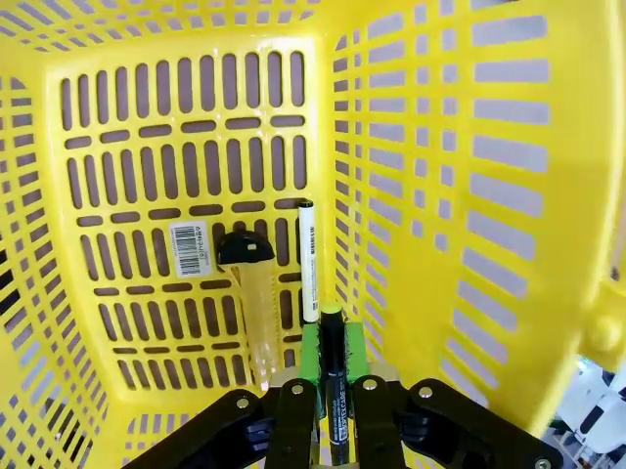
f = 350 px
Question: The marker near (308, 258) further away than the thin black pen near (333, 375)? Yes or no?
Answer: Yes

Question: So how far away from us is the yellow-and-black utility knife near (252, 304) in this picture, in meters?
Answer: I'd estimate 0.233 m.

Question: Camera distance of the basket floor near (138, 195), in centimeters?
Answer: Looks like 20.8 cm.

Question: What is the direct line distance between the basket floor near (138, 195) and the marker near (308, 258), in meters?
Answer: Straight line: 0.120 m.

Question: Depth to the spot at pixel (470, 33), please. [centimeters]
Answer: The camera is 8.8 cm from the spot at pixel (470, 33).

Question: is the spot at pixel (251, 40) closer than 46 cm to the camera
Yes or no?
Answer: Yes

